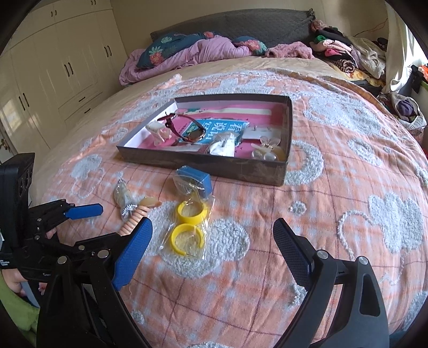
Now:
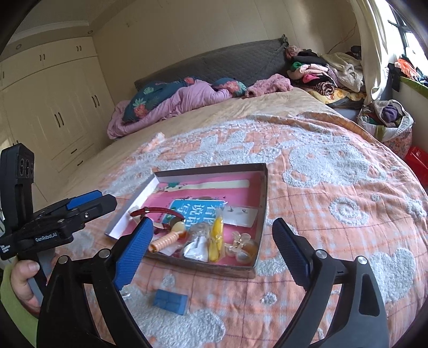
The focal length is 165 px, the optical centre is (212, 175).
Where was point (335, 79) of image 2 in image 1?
[357, 60]
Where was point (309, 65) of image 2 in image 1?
[333, 41]
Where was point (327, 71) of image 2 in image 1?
[350, 51]
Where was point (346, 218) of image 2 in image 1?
[362, 154]
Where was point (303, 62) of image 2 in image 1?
[327, 37]
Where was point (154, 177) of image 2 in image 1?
[173, 102]
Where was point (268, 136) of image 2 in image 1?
[288, 85]
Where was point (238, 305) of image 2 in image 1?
[265, 213]
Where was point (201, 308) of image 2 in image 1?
[222, 217]
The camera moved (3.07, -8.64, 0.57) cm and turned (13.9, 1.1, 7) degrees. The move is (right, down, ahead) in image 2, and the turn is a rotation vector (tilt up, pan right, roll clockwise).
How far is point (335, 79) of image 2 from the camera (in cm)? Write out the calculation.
In image 1: (357, 60)
Lens distortion: too large to triangulate
Estimated depth ≈ 98.7 cm
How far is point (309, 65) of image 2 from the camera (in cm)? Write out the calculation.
In image 1: (333, 41)
Lens distortion: too large to triangulate
Estimated depth ≈ 104.9 cm
